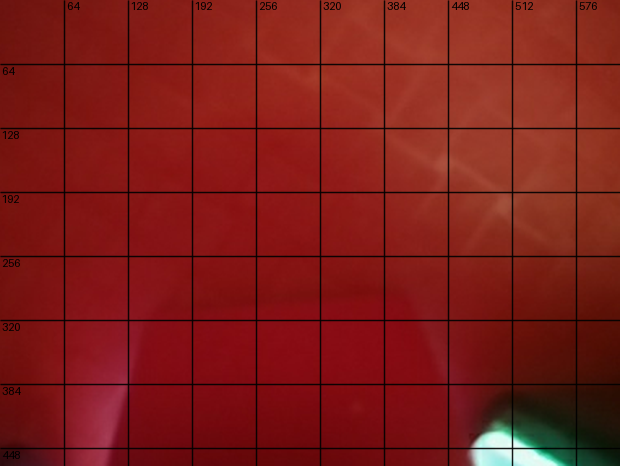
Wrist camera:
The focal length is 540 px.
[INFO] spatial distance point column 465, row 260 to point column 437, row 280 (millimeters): 4
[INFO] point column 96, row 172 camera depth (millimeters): 65
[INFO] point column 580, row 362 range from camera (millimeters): 71
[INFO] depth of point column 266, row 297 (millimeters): 68
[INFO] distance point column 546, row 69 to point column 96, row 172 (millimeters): 56
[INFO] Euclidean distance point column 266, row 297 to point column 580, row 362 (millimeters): 43
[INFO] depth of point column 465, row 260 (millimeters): 68
